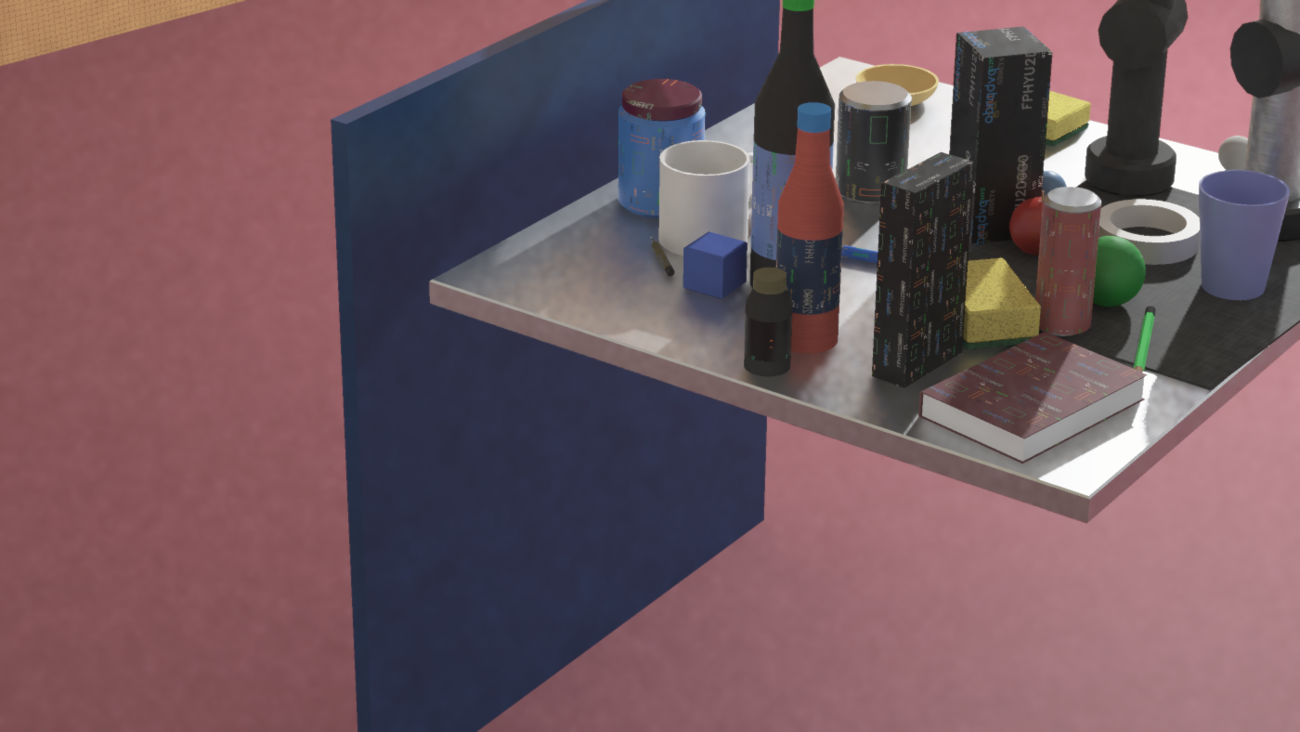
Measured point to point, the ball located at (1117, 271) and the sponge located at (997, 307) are 0.13 meters apart.
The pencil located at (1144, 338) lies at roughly 2.71 meters from the camera.
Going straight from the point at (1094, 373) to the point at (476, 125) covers 0.73 meters.
